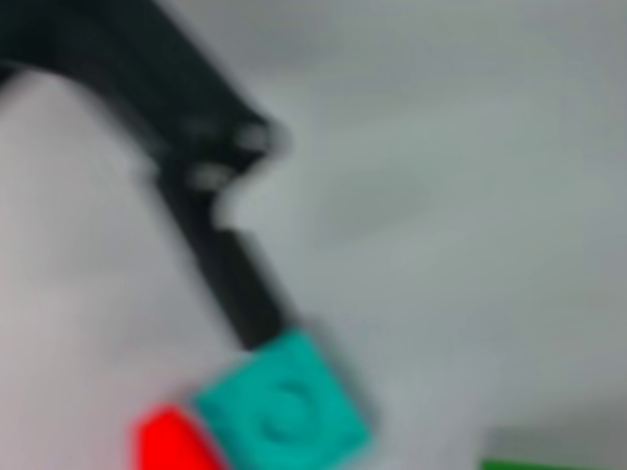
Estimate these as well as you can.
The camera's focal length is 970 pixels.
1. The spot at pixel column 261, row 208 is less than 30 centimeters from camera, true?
yes
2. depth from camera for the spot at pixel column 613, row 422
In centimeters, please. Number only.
22.9
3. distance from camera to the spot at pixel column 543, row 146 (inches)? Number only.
10.1
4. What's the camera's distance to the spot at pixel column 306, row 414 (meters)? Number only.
0.229
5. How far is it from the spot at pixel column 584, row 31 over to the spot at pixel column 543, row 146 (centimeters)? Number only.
3.9
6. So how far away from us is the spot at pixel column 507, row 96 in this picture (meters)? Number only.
0.264
